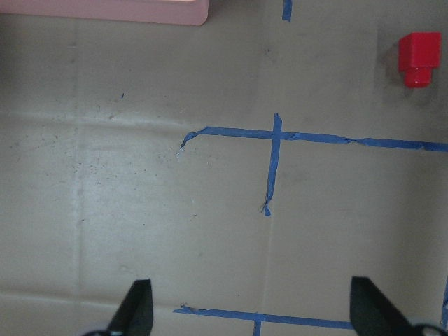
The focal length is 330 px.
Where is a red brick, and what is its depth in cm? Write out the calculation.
Position in the image: (419, 56)
Edges: (419, 32), (419, 87)
Size in the image = 87 - 32 = 55 px
True size ≈ 5.9 cm
Depth = focal length × true size / size in the image = 330 × 5.9 / 55 = 35.4 cm
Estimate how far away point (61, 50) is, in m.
0.40
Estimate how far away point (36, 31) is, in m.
0.40
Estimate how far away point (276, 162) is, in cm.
40.6
